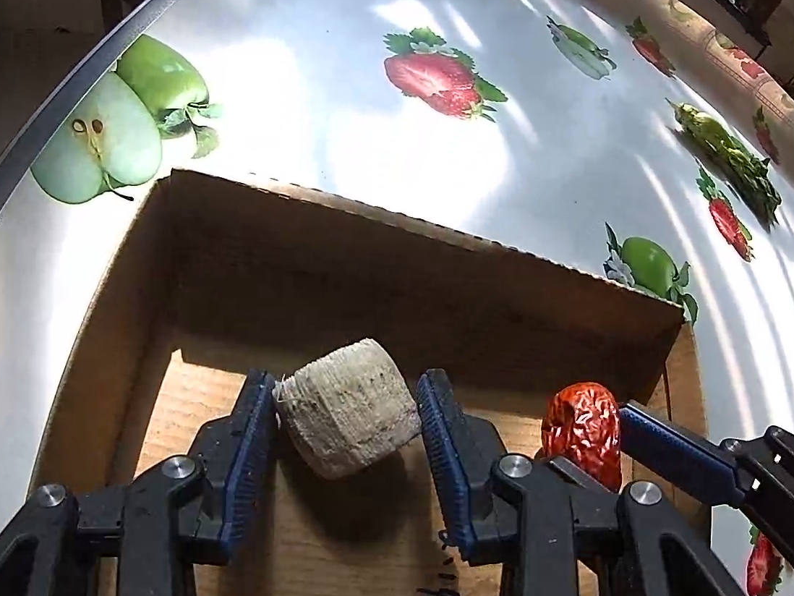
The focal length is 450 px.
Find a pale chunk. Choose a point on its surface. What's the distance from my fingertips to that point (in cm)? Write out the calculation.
Where the fingertips would meet: at (347, 380), depth ≈ 13.1 cm
Pale chunk: at (345, 418), depth ≈ 10.4 cm
Forward = object depth - fingertip depth = 10.4 - 13.1 = -2.7 cm
Right of the fingertips ≈ 0.0 cm
Down from the fingertips ≈ 0.3 cm
Straight-line distance = √(forward² + right² + down²) = √((-2.7)² + 0.0² + 0.3²) = 2.7 cm
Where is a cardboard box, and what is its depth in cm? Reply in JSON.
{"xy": [350, 226], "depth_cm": 13.0}
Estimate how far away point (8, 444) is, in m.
0.09
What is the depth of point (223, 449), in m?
0.09
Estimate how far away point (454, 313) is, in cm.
15.5
